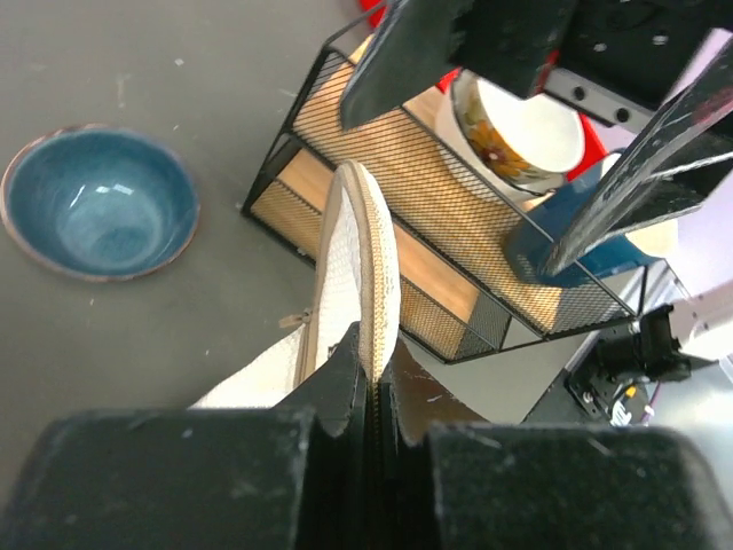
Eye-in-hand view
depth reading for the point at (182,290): 16.8 inches
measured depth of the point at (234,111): 20.5 inches
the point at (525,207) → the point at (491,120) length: 4.3 inches
